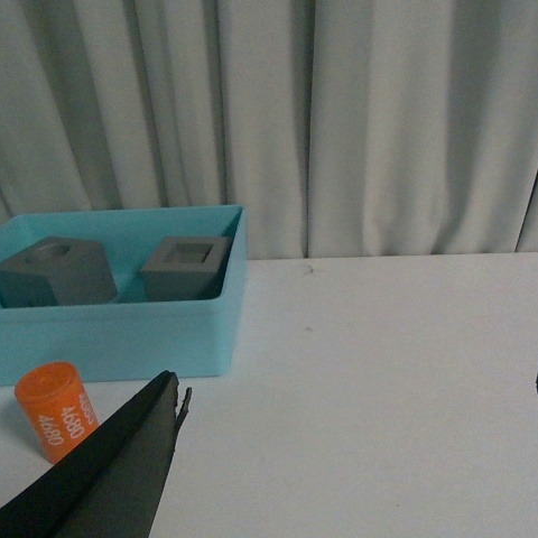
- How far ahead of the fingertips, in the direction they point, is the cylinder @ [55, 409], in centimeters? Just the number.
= 17.5
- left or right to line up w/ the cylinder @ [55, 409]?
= left
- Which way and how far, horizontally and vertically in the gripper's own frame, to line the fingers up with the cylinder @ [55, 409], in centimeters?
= 20.7 to the left, 20.0 down
